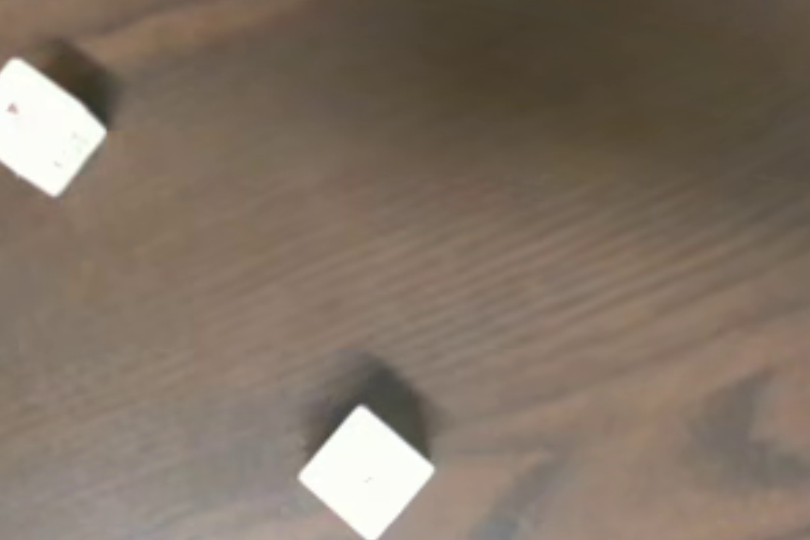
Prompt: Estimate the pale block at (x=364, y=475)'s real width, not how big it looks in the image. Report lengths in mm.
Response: approx. 31 mm

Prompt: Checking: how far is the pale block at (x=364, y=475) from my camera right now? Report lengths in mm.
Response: approx. 270 mm

